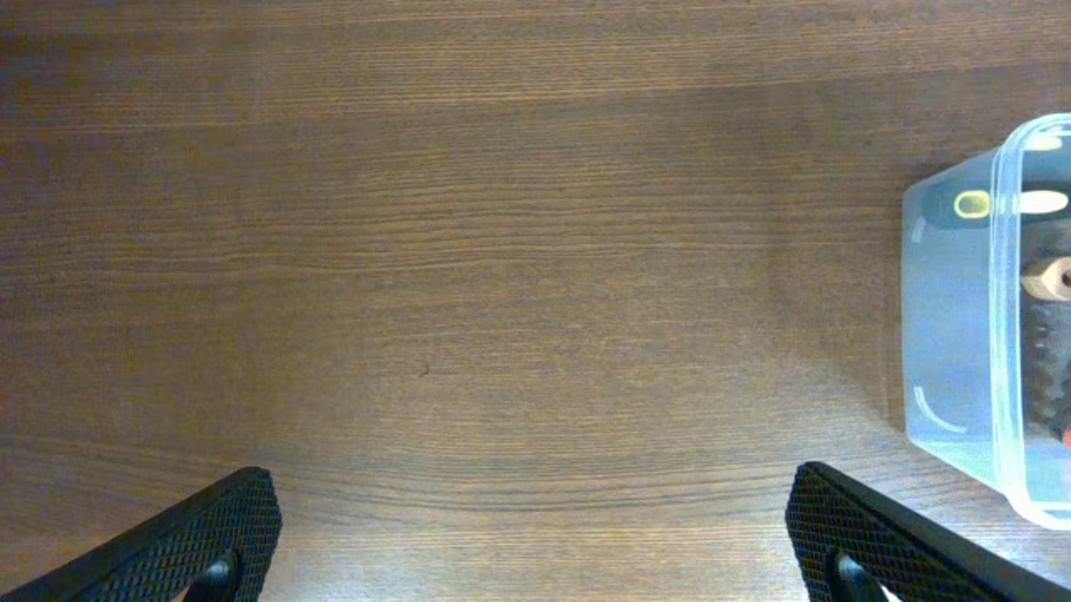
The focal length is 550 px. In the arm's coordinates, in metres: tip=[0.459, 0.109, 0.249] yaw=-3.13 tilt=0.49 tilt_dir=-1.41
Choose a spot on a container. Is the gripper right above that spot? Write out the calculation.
Container: pixel (988, 214)
Where the gripper would land: (565, 365)
Error right in the image ~ 0.195 m
Error up in the image ~ 0.081 m
Image right, in the arm's axes = (cos(yaw), sin(yaw)) = (cos(-3.13), sin(-3.13)) = (-1.000, -0.012)
Image up, in the arm's axes = (-sin(yaw), cos(yaw)) = (0.012, -1.000)
Move = error right * image right + error up * image up = 0.195 * (-1.000, -0.012) + 0.081 * (0.012, -1.000) = (-0.194, -0.083) m
New position = tip + move = (0.459, 0.109) + (-0.194, -0.083) = (0.265, 0.026) m
Length of the move = sqrt((-0.194)**2 + (-0.083)**2) = 0.211 m
Lined up (within 0.02 m)? 0.211 >= 0.02, so no
